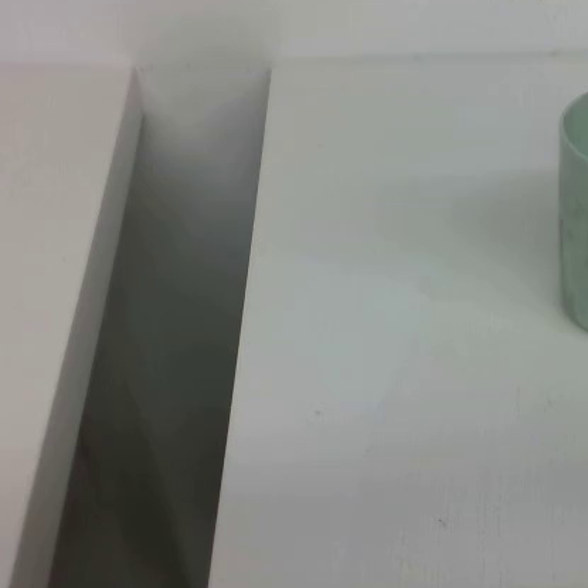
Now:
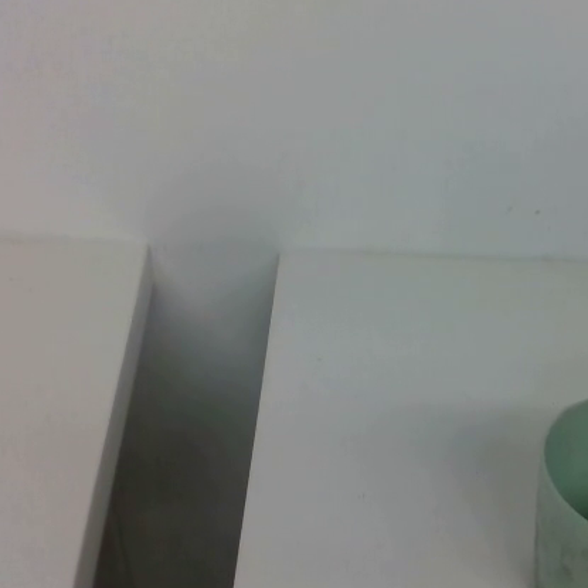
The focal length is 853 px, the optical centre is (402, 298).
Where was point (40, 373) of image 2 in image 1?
[23, 171]
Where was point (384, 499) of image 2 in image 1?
[395, 251]
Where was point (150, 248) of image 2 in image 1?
[134, 67]
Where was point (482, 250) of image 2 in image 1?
[485, 46]
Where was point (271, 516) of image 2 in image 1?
[275, 270]
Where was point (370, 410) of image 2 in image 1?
[375, 183]
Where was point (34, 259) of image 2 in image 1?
[13, 83]
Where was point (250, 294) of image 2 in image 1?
[242, 116]
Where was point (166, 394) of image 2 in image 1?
[165, 242]
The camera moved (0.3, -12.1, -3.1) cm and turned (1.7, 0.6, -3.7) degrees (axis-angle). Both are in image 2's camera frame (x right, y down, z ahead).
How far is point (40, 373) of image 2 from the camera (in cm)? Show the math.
Match in image 1: (23, 171)
Lens distortion: small
With the camera's turn undone = (23, 171) rotated by (-1.7, -0.6, 3.7) degrees = (22, 172)
Parallax in y = 172 - 373 = -201 px
Pixels from centre = 172 - 298 = -126 px
Depth = (focal length * move down - pixels from centre * move ahead) / parallax = (853 * (-12.1) - (-126) * (-3.1)) / (-201) = (-10321.3 - 390.6) / (-201) = -10711.9 / (-201) = 53.3 cm
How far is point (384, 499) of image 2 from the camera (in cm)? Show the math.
Match in image 1: (395, 251)
Lens distortion: small
With the camera's turn undone = (395, 251) rotated by (-1.7, -0.6, 3.7) degrees = (388, 276)
Parallax in y = 276 - 499 = -223 px
Pixels from centre = 276 - 298 = -22 px
Depth = (focal length * move down - pixels from centre * move ahead) / parallax = (853 * (-12.1) - (-22) * (-3.1)) / (-223) = (-10321.3 - 68.2) / (-223) = -10389.5 / (-223) = 46.6 cm
